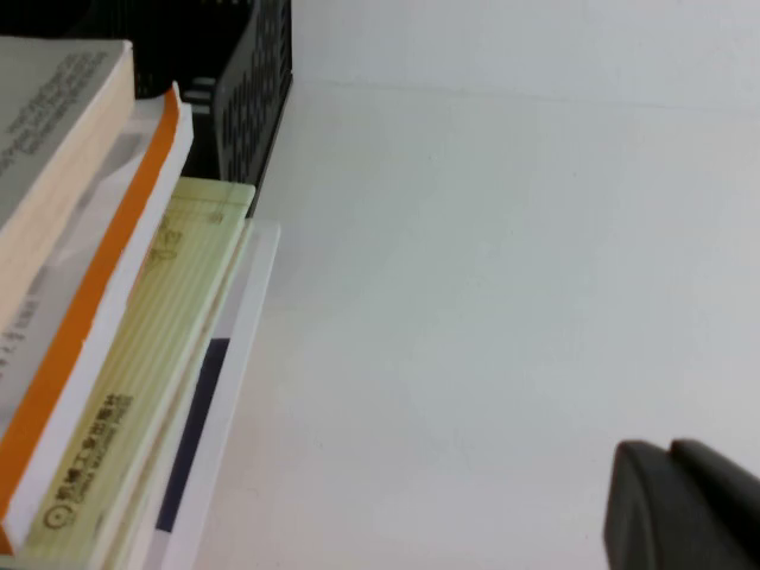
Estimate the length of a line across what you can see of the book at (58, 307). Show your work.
Real size ≈ 2.5 cm
Opposite edges: (27, 294), (115, 332)
Size in the image = √((115 − 27)² + (332 − 294)²) = 96 px
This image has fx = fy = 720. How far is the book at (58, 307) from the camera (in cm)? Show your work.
Distance from the camera = focal length × real size ÷ size in the image = 720 × 2.5 ÷ 96 = 18.8 cm
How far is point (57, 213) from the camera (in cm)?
20.3
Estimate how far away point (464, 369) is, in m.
0.34
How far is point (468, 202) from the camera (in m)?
0.44
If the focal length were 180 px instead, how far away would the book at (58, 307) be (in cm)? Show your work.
Distance from the camera = focal length × real size ÷ size in the image = 180 × 2.5 ÷ 96 = 4.7 cm
